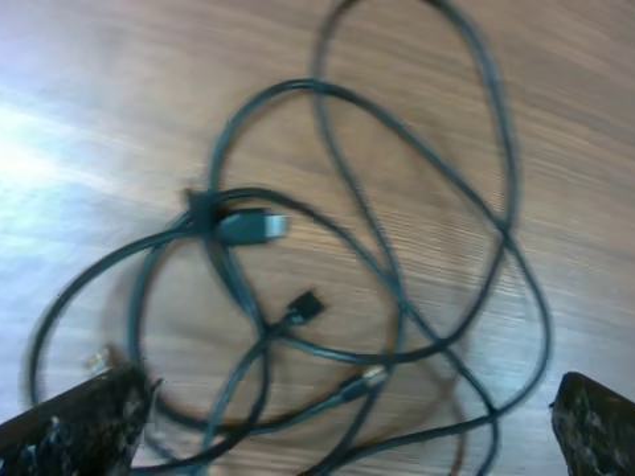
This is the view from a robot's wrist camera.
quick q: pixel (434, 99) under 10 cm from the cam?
no
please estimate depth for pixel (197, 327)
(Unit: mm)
254 mm
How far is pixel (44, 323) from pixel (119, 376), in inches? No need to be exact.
7 in
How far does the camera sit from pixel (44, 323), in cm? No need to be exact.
24 cm
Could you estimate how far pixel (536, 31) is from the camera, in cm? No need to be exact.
33 cm
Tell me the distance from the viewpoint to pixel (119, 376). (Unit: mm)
89 mm
